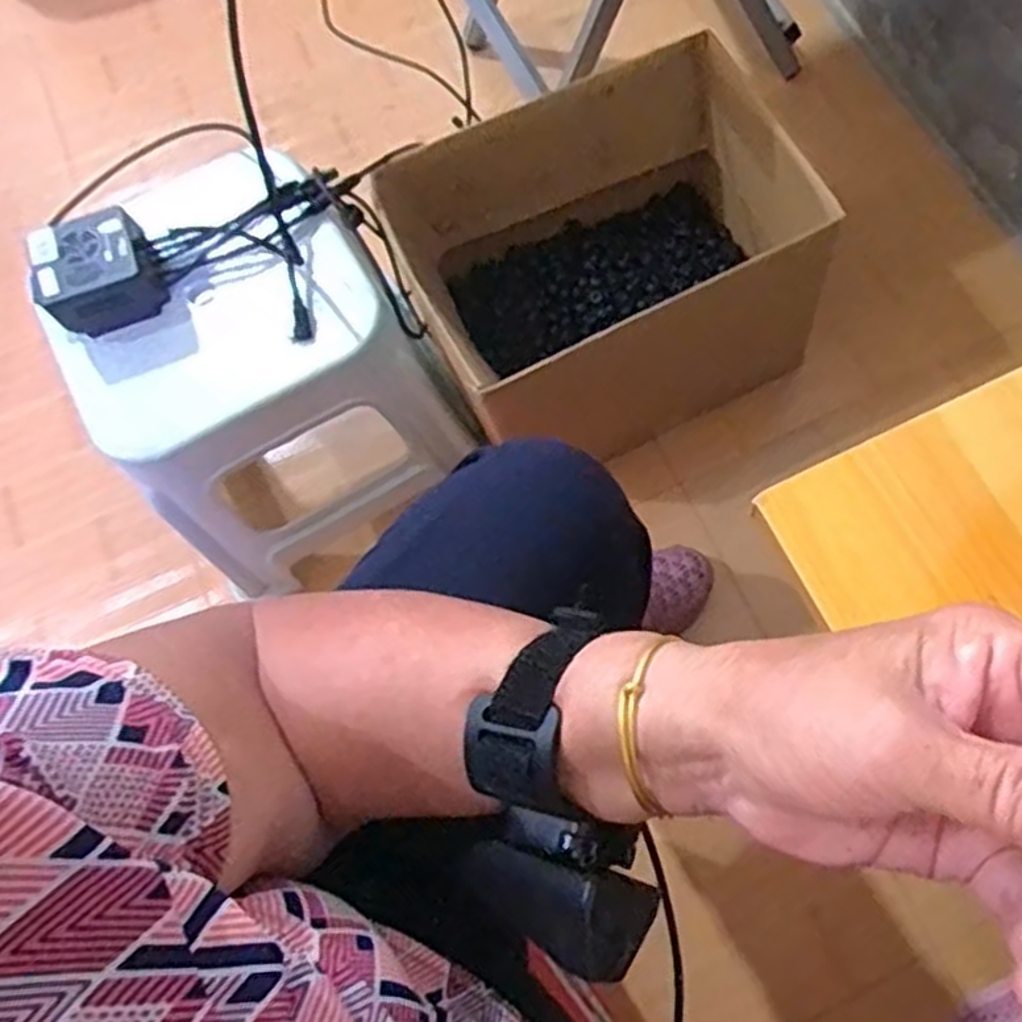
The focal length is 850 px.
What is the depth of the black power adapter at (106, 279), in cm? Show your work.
Edge pixels: (32, 297), (152, 254)
Actual size: about 10.1 cm
Size in pixels = sqrt((152 - 32)^2 + (297 - 254)^2) = 127 px
Distance = focal length * actual size / size in pixels = 850 * 10.1 / 127 = 67.6 cm
